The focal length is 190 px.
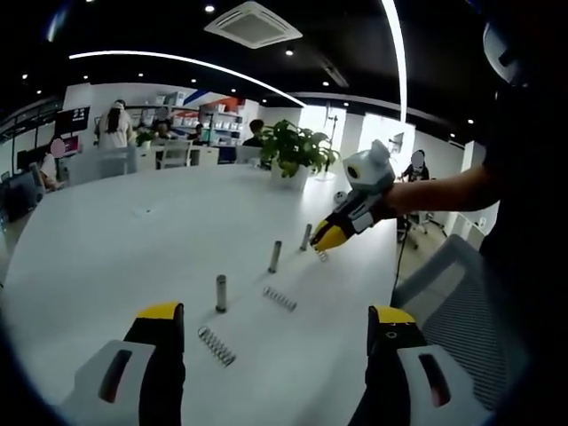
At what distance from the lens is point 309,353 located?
0.180m

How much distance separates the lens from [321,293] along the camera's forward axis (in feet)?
0.931

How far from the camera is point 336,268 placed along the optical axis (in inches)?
13.96

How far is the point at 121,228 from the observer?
32.3 cm

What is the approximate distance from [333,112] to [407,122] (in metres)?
2.330

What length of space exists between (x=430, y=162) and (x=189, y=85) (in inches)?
276.50

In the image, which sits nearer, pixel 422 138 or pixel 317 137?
pixel 317 137

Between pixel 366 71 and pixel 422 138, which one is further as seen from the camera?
pixel 422 138

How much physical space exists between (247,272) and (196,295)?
0.321 ft

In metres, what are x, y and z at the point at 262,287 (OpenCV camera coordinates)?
(-0.027, 0.102, 0.277)

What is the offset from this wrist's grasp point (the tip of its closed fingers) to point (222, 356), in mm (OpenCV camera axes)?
(-66, 88, 43)

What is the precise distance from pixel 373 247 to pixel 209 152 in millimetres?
3088

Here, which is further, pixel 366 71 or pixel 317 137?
pixel 366 71

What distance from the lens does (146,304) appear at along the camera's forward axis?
0.613 feet

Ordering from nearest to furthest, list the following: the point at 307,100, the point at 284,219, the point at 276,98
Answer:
1. the point at 284,219
2. the point at 307,100
3. the point at 276,98

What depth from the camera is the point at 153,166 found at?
213.9cm

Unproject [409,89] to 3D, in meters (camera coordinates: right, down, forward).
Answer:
(2.953, -3.006, 2.702)

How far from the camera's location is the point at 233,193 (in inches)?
26.85

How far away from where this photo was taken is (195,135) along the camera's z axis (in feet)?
11.793

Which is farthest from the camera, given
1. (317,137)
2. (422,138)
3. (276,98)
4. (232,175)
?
(276,98)

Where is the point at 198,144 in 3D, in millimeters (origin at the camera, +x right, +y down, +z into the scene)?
(-1733, -1632, 3495)

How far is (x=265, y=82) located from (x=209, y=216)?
18.679ft

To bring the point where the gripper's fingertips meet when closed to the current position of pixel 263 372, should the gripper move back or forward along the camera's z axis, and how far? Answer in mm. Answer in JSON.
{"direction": "forward", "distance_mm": 35}

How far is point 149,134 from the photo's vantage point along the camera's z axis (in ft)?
7.893

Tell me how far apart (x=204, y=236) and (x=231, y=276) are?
0.136 m

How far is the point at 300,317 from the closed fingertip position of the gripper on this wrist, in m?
0.140

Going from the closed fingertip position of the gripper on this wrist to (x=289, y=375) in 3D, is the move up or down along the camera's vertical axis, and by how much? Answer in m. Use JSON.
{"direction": "down", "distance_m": 0.106}
